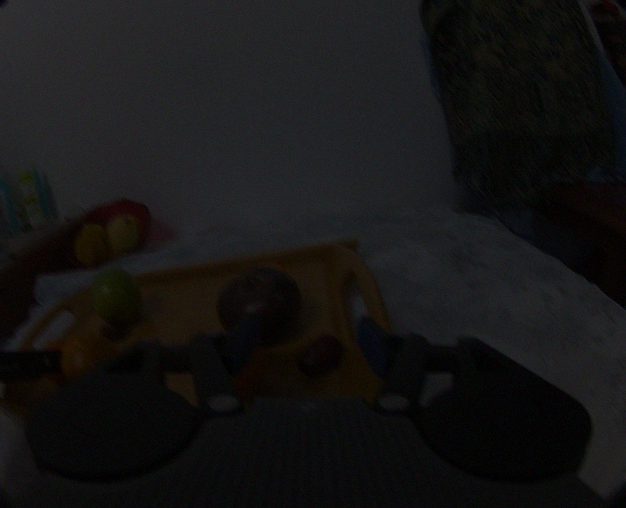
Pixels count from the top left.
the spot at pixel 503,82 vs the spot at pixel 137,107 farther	spot at pixel 137,107
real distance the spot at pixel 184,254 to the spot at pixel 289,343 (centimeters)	33
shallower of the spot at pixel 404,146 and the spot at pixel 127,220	spot at pixel 127,220
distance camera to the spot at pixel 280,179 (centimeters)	65
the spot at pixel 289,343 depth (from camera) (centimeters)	21
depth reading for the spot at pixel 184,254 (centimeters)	47
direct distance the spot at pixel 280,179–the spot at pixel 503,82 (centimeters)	54
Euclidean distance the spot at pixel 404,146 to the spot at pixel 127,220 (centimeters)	62
